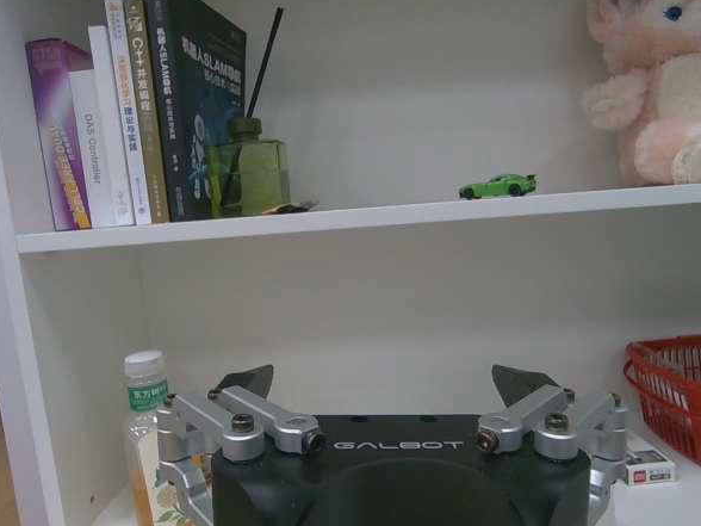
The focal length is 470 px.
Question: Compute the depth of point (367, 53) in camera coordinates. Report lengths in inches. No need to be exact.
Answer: From where the picture was taken, point (367, 53) is about 26 in away.

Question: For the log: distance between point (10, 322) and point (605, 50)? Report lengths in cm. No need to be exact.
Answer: The estimated distance from point (605, 50) to point (10, 322) is 77 cm.

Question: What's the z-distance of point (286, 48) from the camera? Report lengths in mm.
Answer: In camera coordinates, point (286, 48) has a depth of 666 mm.

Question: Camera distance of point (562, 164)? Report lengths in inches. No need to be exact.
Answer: In camera coordinates, point (562, 164) has a depth of 26 in.

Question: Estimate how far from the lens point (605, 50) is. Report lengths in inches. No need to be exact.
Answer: From the viewpoint of this photo, point (605, 50) is 23 in away.

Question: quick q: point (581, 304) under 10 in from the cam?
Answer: No.

